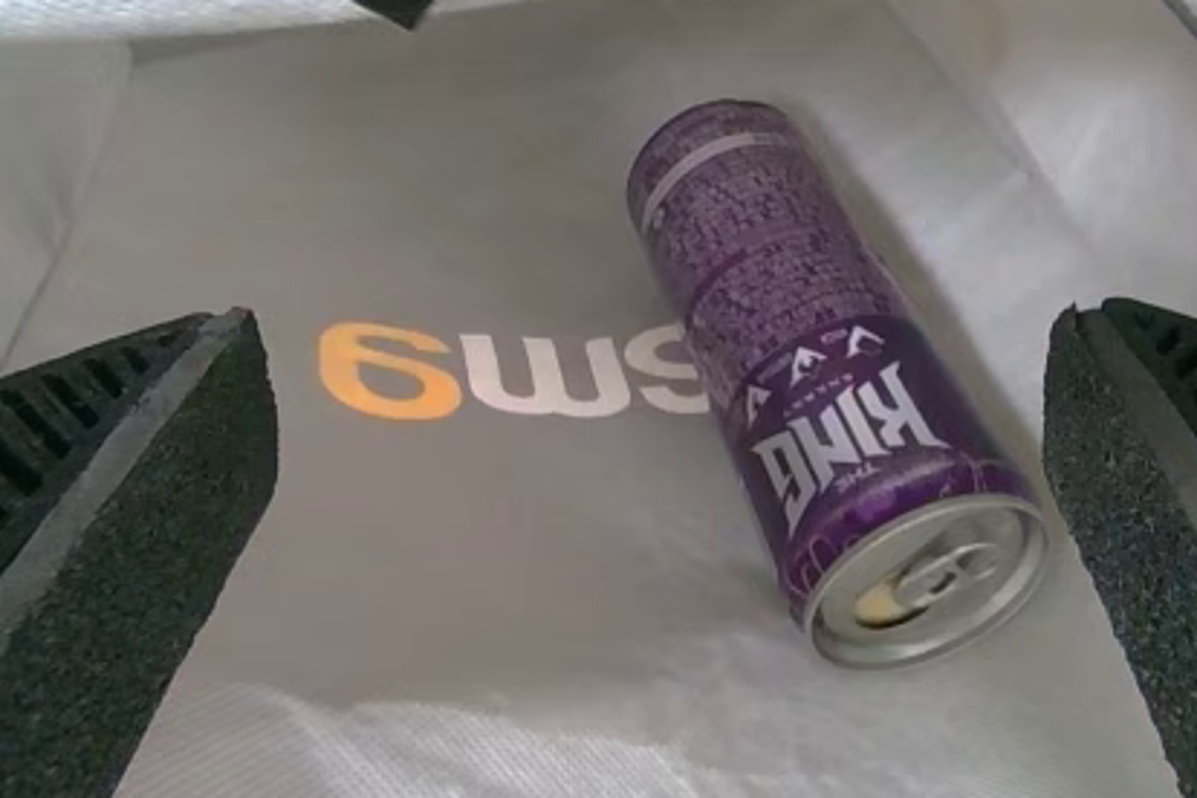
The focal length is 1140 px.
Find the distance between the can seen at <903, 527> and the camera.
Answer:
about 24.0 centimeters
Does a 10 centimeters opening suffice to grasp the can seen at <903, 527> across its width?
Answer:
yes
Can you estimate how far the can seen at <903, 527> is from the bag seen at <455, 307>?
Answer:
about 16.9 centimeters
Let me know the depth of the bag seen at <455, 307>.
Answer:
about 35.0 centimeters
